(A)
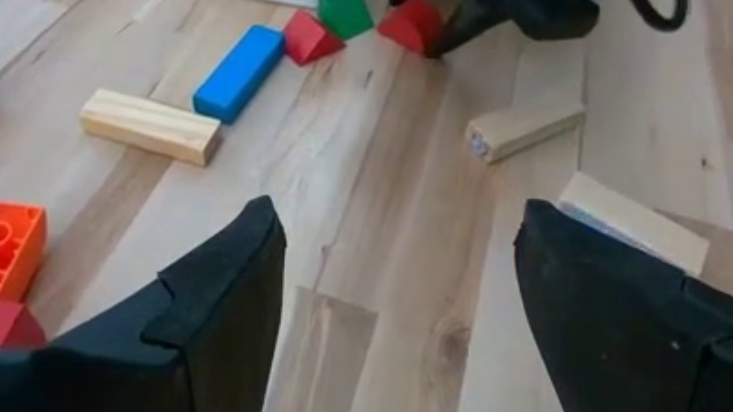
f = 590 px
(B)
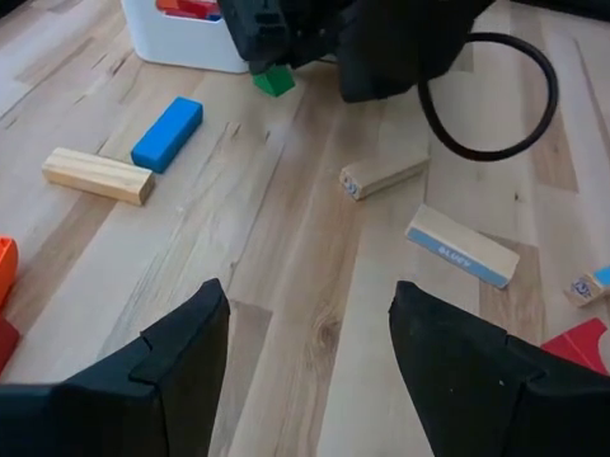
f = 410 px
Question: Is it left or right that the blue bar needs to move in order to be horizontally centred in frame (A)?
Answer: right

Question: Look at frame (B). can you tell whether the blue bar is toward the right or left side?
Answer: left

